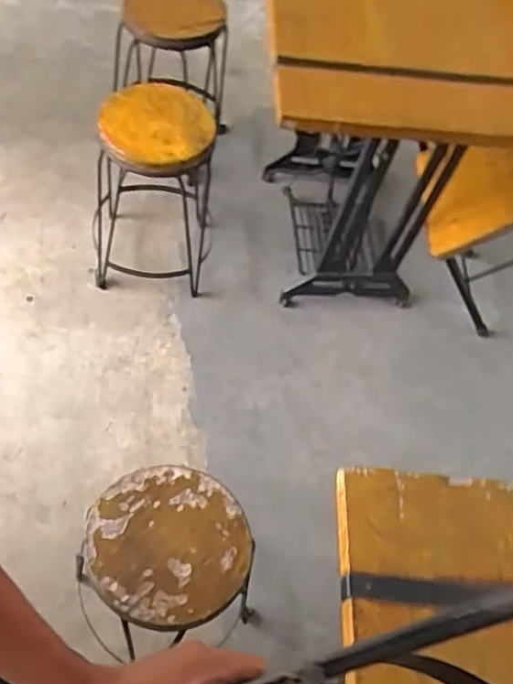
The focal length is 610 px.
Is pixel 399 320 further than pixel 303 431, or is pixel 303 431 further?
pixel 399 320

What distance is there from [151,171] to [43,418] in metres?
0.671

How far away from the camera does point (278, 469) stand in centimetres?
160.4

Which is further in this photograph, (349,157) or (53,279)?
(349,157)

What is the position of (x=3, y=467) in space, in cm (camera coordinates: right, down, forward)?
(-64.5, 31.6, 146.2)

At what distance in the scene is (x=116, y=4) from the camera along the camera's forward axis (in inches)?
88.30

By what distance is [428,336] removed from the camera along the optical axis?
1933 millimetres

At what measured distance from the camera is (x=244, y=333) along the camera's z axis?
1.816m

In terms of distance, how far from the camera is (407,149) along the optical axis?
2.342 metres

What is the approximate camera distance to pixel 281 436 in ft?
5.447

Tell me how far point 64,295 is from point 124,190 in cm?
39.6

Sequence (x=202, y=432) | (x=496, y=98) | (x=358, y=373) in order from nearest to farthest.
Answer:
(x=496, y=98) → (x=202, y=432) → (x=358, y=373)

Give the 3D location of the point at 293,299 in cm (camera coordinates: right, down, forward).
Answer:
(9.8, -11.2, 191.9)

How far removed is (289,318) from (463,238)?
0.520 metres

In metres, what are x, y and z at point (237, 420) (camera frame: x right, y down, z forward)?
(-0.057, 0.222, 1.684)

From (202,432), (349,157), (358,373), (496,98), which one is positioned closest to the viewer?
(496,98)

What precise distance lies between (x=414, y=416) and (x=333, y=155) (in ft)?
2.736

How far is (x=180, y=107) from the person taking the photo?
1.632 m

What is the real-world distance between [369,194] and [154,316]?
660 millimetres

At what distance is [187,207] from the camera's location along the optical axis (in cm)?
198.0

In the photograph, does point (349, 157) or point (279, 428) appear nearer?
point (279, 428)

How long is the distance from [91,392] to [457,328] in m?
1.091

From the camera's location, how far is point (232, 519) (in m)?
1.062
